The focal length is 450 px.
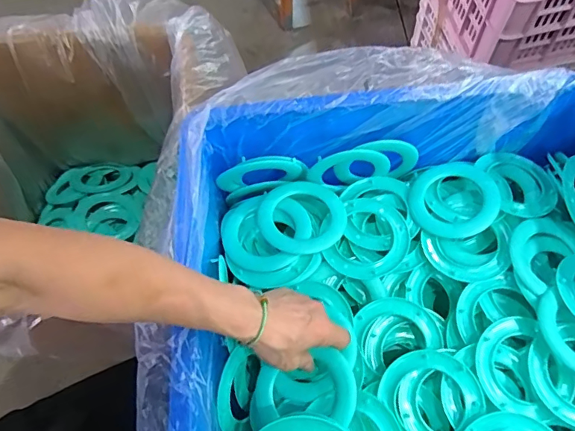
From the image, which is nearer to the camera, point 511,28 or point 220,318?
point 220,318

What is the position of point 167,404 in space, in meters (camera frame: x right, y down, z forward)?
(-0.101, 0.161, 0.378)

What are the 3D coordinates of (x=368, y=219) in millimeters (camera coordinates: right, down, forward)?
(104, 7, 571)

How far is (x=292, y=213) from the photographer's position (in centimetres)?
55.9

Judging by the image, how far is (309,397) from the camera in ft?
1.504

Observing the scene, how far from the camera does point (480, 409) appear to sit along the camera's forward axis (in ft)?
1.449

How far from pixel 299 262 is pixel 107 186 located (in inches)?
19.45

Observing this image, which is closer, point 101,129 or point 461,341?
point 461,341

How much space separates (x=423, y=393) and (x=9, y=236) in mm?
415

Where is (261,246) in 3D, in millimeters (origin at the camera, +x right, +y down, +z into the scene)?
(-32, 41, 572)

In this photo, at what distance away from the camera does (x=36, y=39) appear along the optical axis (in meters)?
0.636

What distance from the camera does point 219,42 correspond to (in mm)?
649

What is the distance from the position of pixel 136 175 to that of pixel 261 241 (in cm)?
41.3

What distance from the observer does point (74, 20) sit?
65.5 centimetres

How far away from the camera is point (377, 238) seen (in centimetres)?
54.8

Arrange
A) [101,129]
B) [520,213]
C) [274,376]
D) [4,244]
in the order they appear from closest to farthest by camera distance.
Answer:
[4,244] < [274,376] < [520,213] < [101,129]

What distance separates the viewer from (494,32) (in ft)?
2.886

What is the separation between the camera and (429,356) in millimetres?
473

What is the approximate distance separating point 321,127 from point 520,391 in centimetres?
36.6

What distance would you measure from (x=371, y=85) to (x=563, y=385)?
387mm

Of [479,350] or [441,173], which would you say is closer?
[479,350]

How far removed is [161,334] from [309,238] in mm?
207

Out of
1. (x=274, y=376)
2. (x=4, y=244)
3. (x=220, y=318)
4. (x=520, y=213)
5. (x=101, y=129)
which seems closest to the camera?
(x=4, y=244)
